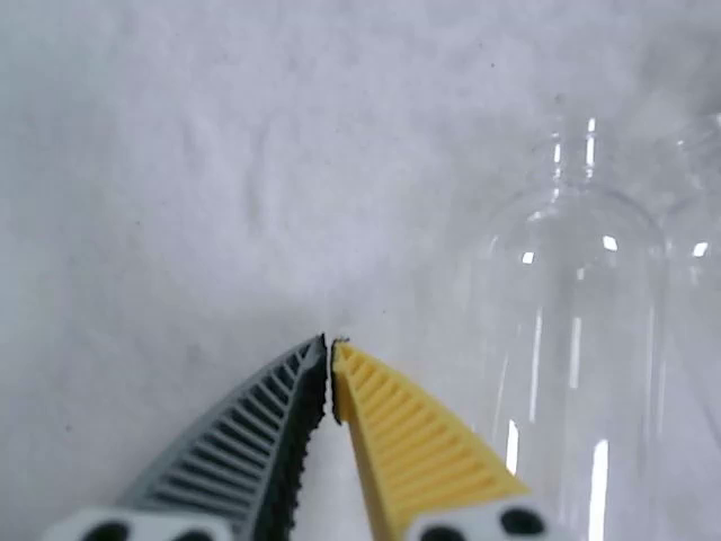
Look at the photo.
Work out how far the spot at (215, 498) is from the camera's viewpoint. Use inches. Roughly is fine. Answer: Roughly 3 inches.
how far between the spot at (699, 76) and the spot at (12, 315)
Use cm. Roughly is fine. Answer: Roughly 21 centimeters.
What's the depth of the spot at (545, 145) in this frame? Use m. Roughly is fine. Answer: Roughly 0.15 meters.
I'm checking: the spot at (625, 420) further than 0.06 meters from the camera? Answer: Yes.
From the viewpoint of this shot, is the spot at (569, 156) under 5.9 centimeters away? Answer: No.
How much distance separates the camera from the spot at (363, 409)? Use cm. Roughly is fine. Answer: Roughly 10 centimeters.
